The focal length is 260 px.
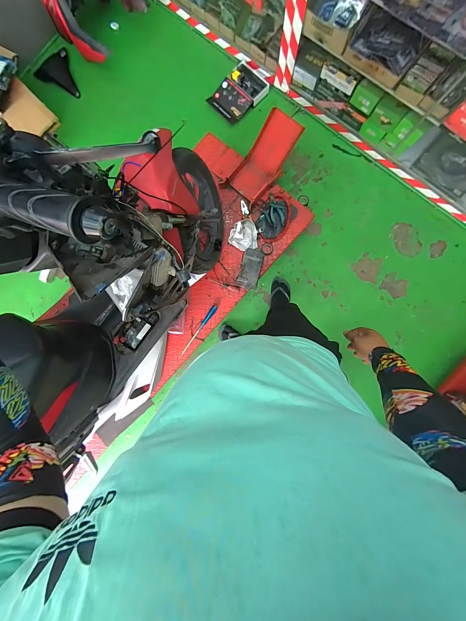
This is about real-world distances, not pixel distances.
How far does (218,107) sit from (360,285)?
4.208 feet

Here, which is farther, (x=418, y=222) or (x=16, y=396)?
(x=418, y=222)

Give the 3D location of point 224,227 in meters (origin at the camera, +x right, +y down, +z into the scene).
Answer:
(-0.048, -0.429, 1.258)

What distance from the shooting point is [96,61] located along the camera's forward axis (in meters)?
1.33

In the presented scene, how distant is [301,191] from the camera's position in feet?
4.57

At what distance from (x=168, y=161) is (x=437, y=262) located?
1.38 metres

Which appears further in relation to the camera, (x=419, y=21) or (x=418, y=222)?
(x=418, y=222)

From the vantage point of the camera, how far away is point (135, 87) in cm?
141.6

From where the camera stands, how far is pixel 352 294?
1368 millimetres

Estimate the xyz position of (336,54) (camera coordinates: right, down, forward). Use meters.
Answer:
(0.445, -1.118, 1.052)

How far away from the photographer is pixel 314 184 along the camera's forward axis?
4.556 feet

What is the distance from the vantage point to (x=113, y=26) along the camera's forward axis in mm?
1461

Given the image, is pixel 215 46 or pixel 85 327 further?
pixel 215 46

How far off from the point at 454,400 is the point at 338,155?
1.30 m

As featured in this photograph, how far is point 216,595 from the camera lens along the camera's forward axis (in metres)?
0.15

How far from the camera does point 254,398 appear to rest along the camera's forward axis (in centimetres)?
26.4

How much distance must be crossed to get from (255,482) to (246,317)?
1207mm

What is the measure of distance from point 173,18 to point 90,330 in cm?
194.1

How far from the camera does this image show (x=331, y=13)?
3.242ft

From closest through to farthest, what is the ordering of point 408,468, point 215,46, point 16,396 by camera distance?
1. point 408,468
2. point 16,396
3. point 215,46

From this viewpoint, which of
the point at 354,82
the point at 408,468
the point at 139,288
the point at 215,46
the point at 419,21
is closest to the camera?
the point at 408,468

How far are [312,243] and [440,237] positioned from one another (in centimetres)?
65.3

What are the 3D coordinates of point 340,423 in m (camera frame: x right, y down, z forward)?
(0.085, 0.088, 0.222)
